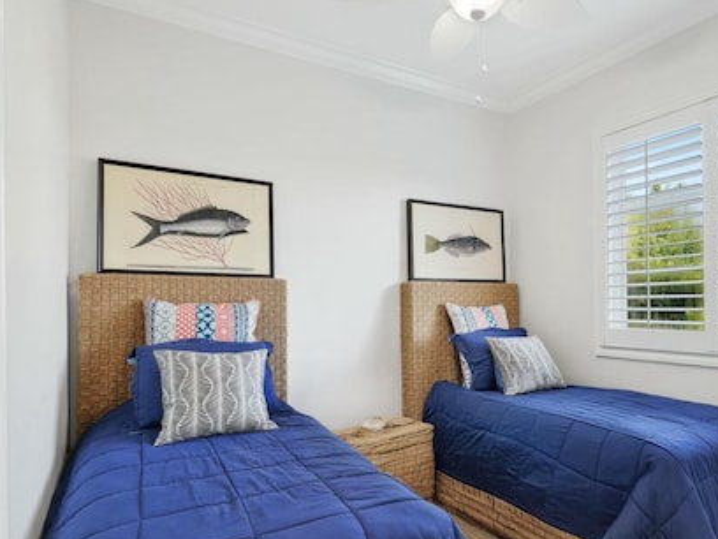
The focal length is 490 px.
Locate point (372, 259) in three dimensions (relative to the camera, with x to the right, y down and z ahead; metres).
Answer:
(0.11, -0.05, 3.18)

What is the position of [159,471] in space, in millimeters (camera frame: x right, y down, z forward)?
(-624, 647, 1602)

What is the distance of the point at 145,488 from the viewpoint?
146cm

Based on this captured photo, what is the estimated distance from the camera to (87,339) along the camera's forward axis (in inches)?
93.3

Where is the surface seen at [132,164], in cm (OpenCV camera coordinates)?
(-109, -50, 260)

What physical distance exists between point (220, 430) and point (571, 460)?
147 cm

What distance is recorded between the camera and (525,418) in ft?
7.49

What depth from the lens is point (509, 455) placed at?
226 centimetres

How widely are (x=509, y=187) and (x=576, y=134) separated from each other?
68 cm

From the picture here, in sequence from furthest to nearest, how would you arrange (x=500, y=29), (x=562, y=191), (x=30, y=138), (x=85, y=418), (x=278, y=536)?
(x=562, y=191) > (x=500, y=29) > (x=85, y=418) > (x=30, y=138) > (x=278, y=536)

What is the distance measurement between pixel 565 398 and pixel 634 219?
1.20 meters

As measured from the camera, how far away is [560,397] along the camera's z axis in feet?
8.39

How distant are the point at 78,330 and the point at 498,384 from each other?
222 centimetres

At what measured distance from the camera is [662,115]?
2669 millimetres

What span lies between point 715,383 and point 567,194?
1.53 m

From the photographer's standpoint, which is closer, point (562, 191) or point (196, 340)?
point (196, 340)

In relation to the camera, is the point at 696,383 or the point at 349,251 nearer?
the point at 696,383

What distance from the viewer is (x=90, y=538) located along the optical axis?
3.84 ft

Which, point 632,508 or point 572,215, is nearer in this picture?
point 632,508

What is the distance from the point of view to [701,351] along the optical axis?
2.39 m

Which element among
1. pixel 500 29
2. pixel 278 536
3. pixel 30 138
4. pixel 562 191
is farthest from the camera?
pixel 562 191

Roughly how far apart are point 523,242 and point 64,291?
2.88m

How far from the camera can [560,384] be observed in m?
2.82
